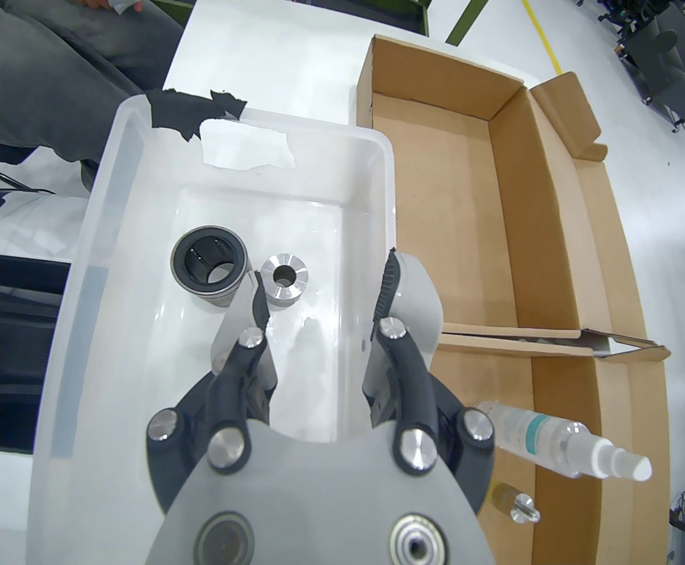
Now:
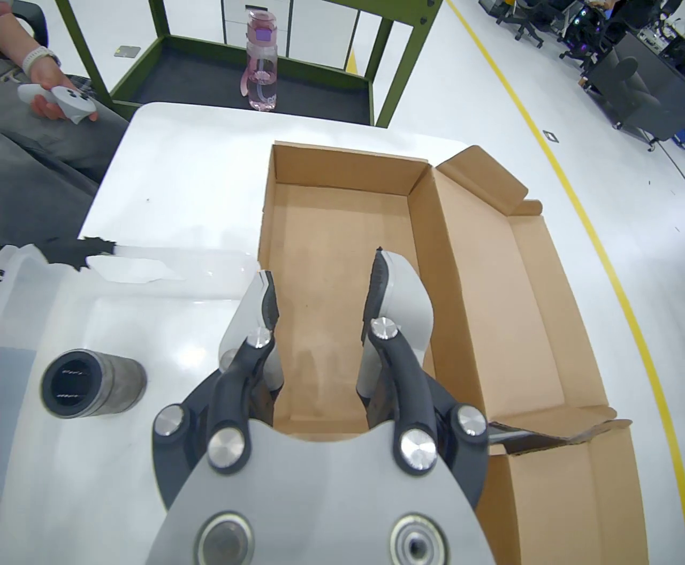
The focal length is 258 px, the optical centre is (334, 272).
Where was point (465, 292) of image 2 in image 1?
[562, 213]
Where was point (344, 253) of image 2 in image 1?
[431, 170]
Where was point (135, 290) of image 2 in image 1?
[227, 182]
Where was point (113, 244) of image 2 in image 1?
[244, 104]
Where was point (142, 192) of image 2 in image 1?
[216, 83]
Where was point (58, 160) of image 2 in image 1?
[98, 54]
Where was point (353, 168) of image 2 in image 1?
[446, 80]
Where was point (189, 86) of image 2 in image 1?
out of view
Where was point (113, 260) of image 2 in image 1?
[235, 130]
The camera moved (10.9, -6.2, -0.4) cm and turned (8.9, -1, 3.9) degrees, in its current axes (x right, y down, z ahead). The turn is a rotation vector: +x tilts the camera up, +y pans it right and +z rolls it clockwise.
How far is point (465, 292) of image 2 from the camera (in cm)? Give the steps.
In image 1: (562, 213)
Lens distortion: too large to triangulate
Depth by eye ≈ 27.2 cm
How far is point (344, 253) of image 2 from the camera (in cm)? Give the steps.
In image 1: (431, 170)
Lens distortion: small
With the camera's turn undone = (431, 170) rotated by (-8.9, 1, -3.9) degrees = (426, 207)
Shift in x = 426 - 344 = 82 px
Pixels from centre = 426 - 334 = 92 px
Depth = (focal length · move right - pixels from centre · move ahead) / shift = (258 · 10.9 - 92 · (-0.4)) / 82 = (2812.2 - (-36.8)) / 82 = 2849 / 82 = 34.7 cm
